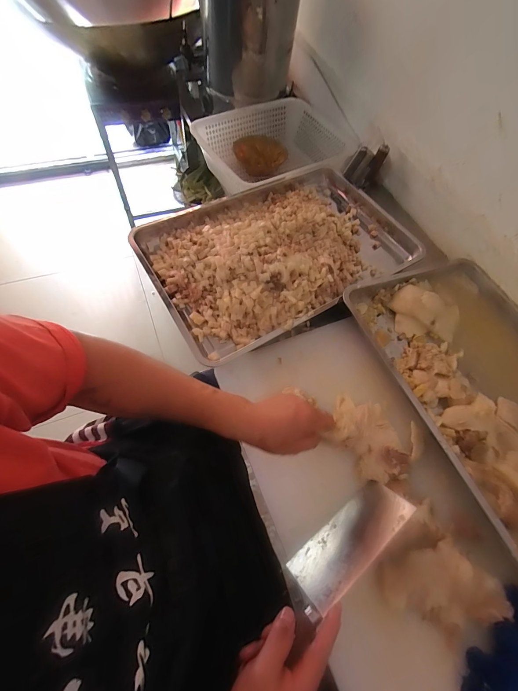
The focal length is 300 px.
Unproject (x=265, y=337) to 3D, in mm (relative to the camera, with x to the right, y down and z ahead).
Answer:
(12, -15, 570)

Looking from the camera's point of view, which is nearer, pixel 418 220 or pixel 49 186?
pixel 418 220

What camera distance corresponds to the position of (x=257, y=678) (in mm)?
302

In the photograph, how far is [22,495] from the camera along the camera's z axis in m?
0.21

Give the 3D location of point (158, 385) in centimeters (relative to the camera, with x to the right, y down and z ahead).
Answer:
(-12.5, 5.0, 37.2)

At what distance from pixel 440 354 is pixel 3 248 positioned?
187.7cm

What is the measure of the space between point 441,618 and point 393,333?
1.477ft

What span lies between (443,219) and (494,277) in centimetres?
19.1

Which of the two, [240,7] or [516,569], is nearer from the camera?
[516,569]

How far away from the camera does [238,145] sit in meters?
0.95

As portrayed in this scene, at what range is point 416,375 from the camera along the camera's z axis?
566 millimetres

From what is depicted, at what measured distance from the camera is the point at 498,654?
15.06 inches

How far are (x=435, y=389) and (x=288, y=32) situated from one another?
1088mm

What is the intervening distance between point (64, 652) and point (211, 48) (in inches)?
53.09

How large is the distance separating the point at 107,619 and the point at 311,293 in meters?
0.55

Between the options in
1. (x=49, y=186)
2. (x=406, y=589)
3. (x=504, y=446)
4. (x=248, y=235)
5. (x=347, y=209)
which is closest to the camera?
(x=406, y=589)

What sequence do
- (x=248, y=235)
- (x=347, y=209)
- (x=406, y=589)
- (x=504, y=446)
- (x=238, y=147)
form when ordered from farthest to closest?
(x=238, y=147), (x=347, y=209), (x=248, y=235), (x=504, y=446), (x=406, y=589)

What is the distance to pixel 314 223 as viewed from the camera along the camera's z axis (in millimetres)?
696

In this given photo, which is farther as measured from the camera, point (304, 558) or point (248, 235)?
point (248, 235)

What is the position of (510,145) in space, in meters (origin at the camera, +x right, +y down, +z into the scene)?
(0.517, -0.410, 0.618)

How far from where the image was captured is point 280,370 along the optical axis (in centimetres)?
56.2

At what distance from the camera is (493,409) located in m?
0.53

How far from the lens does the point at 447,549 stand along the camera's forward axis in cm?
42.5
